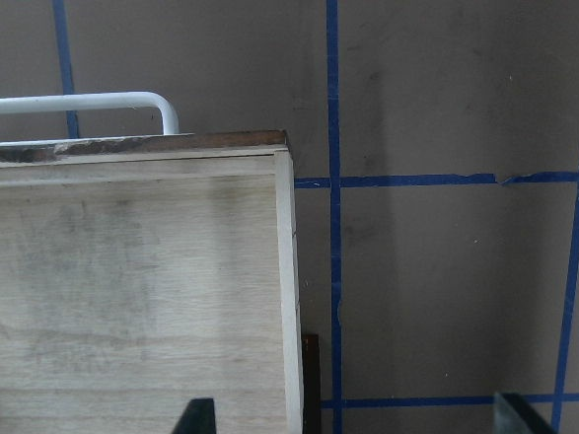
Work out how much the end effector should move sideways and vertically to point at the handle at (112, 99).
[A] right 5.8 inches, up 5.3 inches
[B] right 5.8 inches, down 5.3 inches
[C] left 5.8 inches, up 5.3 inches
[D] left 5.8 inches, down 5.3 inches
C
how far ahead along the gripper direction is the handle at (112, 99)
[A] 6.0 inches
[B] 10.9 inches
A
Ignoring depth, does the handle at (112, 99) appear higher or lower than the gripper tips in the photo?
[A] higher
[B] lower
A
